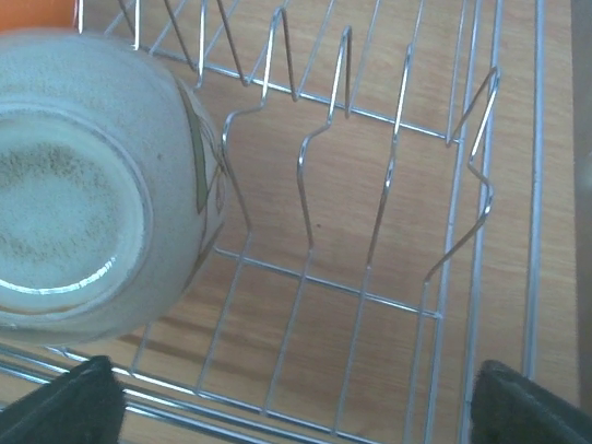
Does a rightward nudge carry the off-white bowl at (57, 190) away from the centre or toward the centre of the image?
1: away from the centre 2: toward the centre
2
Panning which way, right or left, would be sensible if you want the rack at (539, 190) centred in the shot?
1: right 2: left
1
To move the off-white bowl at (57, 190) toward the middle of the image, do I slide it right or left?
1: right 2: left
1
